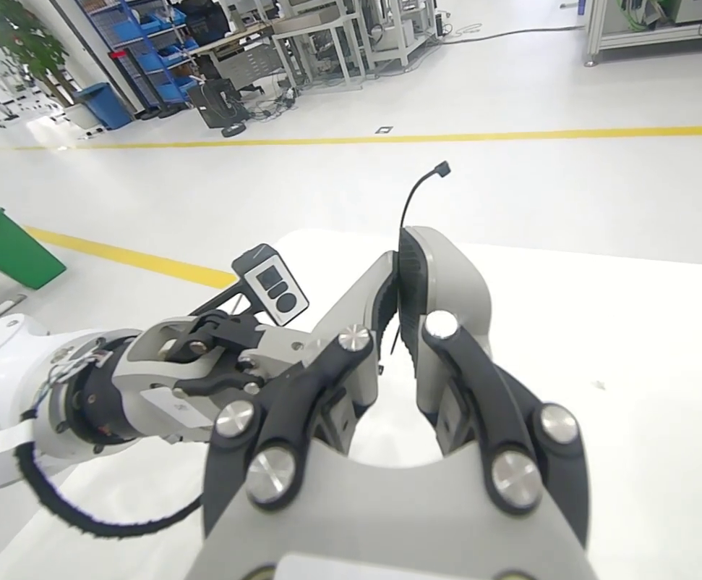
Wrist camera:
Comparing the surface at (618,231) and the surface at (43,567), the smaller distance from the camera belongs to the surface at (43,567).
As far as I can tell, the surface at (154,69) is 4.30 m from the camera.
In this photo, of the surface at (160,53) and the surface at (223,148), the one closer to the camera is the surface at (223,148).
Of the two, the surface at (656,531) and the surface at (142,171), the farther is the surface at (142,171).
